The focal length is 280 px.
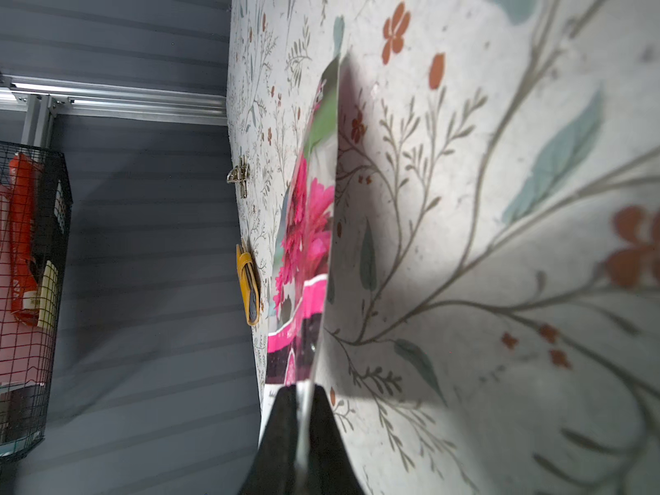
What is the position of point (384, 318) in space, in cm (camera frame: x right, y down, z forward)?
(2.3, 2.8, 12.3)

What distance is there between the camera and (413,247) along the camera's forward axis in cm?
10.4

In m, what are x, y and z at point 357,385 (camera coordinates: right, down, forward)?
(0.013, 0.067, 0.149)

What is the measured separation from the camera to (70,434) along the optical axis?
38.8 cm

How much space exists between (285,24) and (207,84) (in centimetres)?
51.4

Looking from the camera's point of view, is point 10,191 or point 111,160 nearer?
point 10,191

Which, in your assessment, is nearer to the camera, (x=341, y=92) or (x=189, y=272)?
(x=341, y=92)

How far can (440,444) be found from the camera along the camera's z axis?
0.322 feet

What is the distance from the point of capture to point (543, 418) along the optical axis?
69 millimetres

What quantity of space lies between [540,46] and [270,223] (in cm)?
27.4

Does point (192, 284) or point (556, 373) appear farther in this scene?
point (192, 284)

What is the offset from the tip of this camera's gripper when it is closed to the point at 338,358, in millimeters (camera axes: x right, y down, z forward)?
(13, 13, 73)

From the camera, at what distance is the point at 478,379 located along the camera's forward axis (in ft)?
0.275

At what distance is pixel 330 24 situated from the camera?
5.97 inches

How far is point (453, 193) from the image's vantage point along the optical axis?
8.7 cm

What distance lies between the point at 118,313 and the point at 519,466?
57.3 centimetres

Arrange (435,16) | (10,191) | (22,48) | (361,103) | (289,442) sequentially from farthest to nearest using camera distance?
(22,48)
(10,191)
(361,103)
(435,16)
(289,442)

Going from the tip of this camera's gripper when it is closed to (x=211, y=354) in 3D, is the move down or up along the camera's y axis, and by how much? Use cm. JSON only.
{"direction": "down", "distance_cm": 13.3}

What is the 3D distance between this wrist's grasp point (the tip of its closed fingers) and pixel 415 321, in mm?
47

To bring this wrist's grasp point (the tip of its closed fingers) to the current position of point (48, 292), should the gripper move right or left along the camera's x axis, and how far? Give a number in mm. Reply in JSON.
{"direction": "left", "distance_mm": 351}

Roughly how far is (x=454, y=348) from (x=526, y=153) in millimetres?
55

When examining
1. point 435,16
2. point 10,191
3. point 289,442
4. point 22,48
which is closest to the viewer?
point 289,442

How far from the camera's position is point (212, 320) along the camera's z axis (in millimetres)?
512

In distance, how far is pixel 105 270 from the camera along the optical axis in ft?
1.553

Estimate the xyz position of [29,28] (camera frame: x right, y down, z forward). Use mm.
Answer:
(-538, -366, 438)

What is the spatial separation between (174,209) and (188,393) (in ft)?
1.103

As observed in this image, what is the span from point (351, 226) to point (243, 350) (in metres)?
0.453
